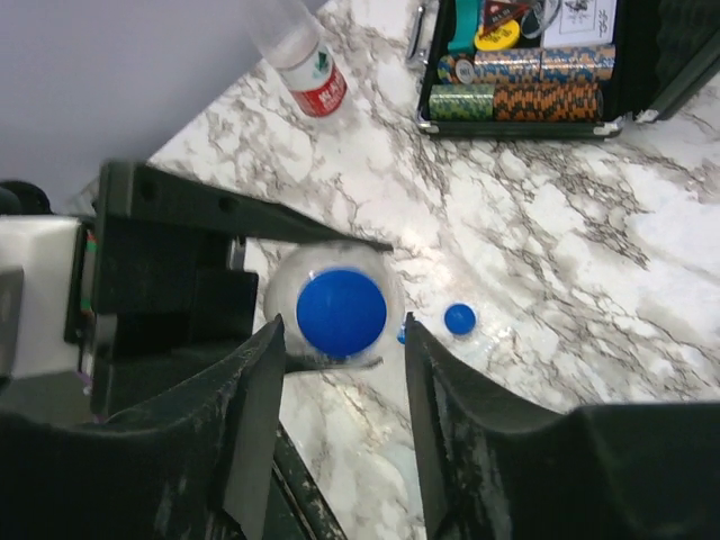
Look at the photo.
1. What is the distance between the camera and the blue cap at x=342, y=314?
13.9 centimeters
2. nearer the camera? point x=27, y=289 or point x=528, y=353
point x=27, y=289
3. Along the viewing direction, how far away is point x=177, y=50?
59.2 centimeters
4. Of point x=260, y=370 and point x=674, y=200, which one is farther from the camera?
point x=674, y=200
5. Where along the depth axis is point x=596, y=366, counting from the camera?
39.3 centimeters
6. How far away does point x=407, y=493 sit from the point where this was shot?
41.0 centimeters
